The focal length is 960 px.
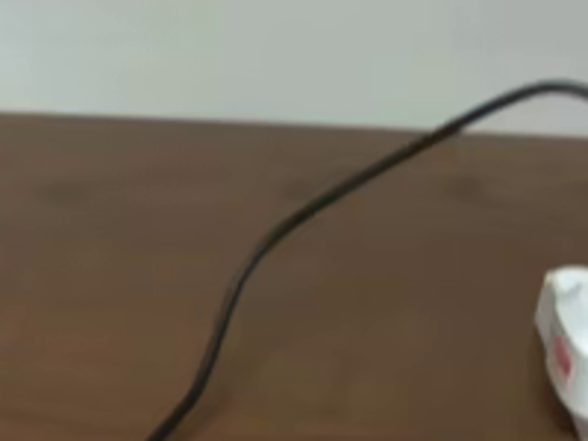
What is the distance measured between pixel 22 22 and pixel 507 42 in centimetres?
29.5

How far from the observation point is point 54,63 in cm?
60.0

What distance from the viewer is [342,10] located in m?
0.585

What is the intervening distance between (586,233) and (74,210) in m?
0.269

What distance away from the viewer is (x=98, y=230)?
48.6 cm

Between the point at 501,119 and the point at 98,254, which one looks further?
the point at 501,119

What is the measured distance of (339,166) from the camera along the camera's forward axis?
56.8 centimetres

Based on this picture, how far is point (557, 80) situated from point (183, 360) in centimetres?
32.8

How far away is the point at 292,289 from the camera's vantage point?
1.468 ft

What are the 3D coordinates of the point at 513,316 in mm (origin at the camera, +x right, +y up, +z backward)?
(97, -44, -437)

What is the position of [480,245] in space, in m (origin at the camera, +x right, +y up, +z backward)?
(0.093, -0.014, -0.494)

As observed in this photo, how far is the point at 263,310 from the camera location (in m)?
0.431

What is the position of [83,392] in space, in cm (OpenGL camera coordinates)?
(-8.4, -6.9, -37.1)

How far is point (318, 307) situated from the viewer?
1.430 feet

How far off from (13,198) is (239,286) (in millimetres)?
154

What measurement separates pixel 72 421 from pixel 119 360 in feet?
0.140

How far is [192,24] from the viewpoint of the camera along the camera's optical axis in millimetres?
588

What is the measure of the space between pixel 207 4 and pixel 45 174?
5.61 inches

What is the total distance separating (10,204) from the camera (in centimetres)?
50.8
